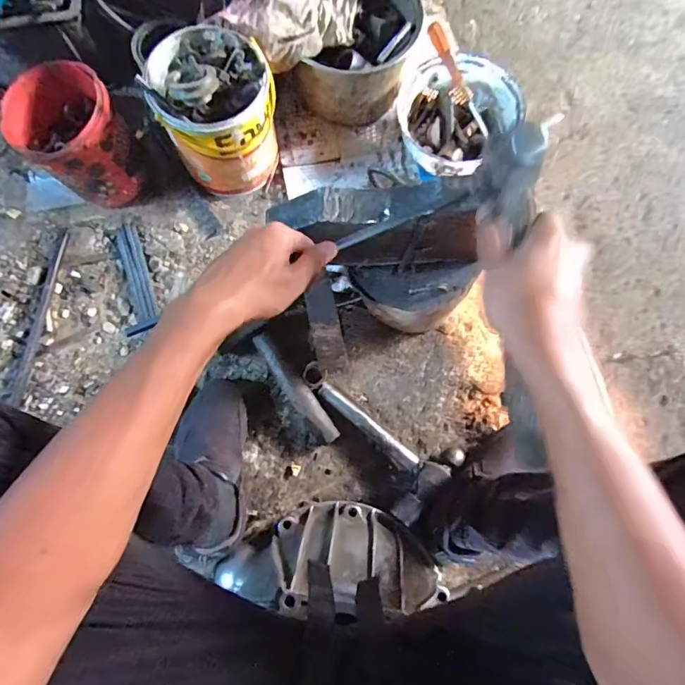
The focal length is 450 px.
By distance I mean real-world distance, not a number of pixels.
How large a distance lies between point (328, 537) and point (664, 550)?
0.42 m

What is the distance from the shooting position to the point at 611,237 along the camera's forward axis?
32.60 inches

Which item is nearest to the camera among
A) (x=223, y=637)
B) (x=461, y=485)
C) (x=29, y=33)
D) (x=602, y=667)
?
(x=602, y=667)

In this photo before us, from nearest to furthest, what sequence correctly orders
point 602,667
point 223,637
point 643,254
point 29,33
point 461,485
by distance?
point 602,667 → point 223,637 → point 461,485 → point 29,33 → point 643,254

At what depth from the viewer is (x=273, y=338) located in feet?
2.35

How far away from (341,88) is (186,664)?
0.79 metres

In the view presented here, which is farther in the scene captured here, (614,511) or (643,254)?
(643,254)

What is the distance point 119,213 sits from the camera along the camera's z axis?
2.636 ft

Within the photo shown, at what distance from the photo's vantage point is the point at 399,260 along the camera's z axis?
1.948 ft

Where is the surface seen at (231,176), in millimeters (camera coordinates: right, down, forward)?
(-190, -284, 773)

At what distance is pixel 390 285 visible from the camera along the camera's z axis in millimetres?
609

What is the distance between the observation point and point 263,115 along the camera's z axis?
702 millimetres

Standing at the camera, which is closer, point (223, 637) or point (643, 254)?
point (223, 637)

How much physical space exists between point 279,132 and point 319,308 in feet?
1.40

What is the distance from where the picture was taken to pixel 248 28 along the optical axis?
2.229 feet

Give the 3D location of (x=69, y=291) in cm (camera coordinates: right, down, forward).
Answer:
(-47.0, -8.8, 77.8)

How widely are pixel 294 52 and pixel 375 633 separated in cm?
79.6

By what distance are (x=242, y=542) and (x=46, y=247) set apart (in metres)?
0.60

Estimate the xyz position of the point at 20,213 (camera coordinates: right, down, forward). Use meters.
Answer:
(-0.565, -0.227, 0.793)

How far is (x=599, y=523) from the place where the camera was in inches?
10.95

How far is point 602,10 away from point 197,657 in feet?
4.32

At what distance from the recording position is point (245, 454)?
2.350ft

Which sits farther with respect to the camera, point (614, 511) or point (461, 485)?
point (461, 485)
